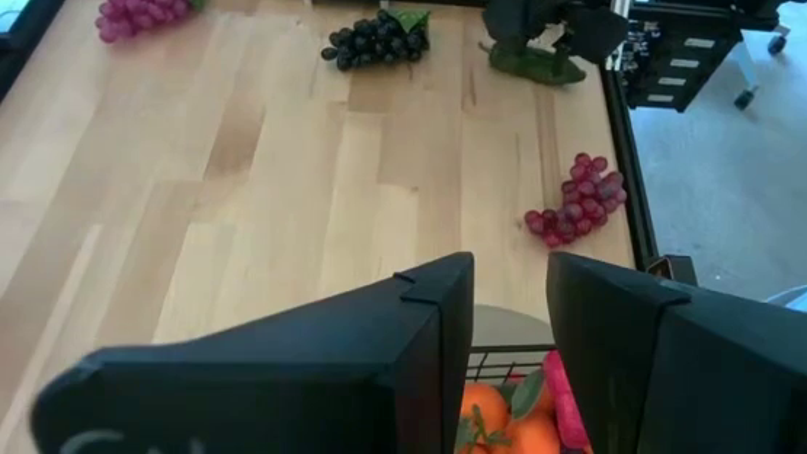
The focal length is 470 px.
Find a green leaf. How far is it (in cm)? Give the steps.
Position in the image: (528, 390)
Endpoints: (515, 418), (539, 370)
Size in the image = sqrt((539 - 515)^2 + (418 - 370)^2) = 54 px
True size: about 3.7 cm
Depth = focal length * true size / size in the image = 470 * 3.7 / 54 = 32.2 cm
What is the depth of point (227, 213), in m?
0.498
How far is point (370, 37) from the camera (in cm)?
59.7
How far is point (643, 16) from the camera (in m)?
0.754
